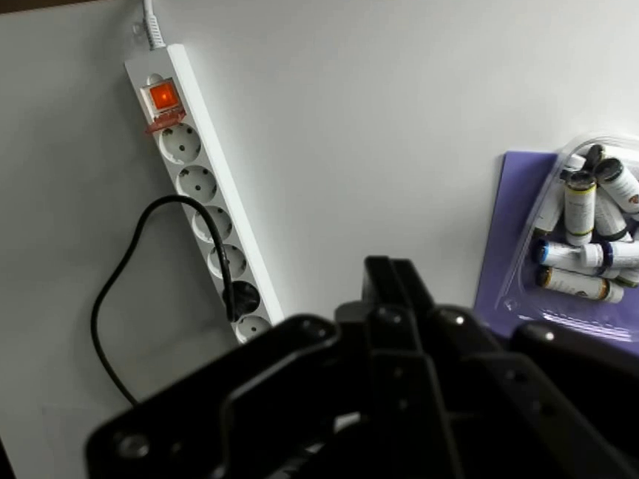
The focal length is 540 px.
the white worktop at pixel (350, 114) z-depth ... 52 cm
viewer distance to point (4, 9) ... 125 cm
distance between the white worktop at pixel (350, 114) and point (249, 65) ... 11 cm
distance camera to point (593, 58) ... 49 cm
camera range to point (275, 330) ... 12 cm
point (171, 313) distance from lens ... 63 cm
